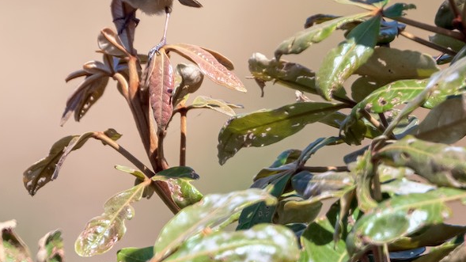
[request] Depth estimate for the reddish leaf at pixel (x=161, y=88), please. (in cm) Reply in plain English.
[reply] The estimated depth of the reddish leaf at pixel (x=161, y=88) from the camera is 111 cm.
[request] Does point (x=460, y=164) appear deeper in the image than the shadowed leaf at pixel (x=56, y=160)? Answer yes or no.
[reply] no
[request] What is the depth value of point (x=451, y=120)? (in cm) Reply in plain English.
[reply] In this image, the depth of point (x=451, y=120) is roughly 87 cm.
[request] What distance is there between the shadowed leaf at pixel (x=56, y=160) and the reddish leaf at pixel (x=161, y=88)? (in cm) Reply in plain English.
[reply] distance from the shadowed leaf at pixel (x=56, y=160) to the reddish leaf at pixel (x=161, y=88) is roughly 12 cm
[request] Find the distance between point (x=424, y=211) and the camera. (in cm) Reply in plain English.
[reply] The estimated depth of point (x=424, y=211) from the camera is 83 cm.
[request] What's the range from the camera to point (x=174, y=182)? (in cm) Reply in plain English.
[reply] The picture puts point (x=174, y=182) at a depth of 107 cm.
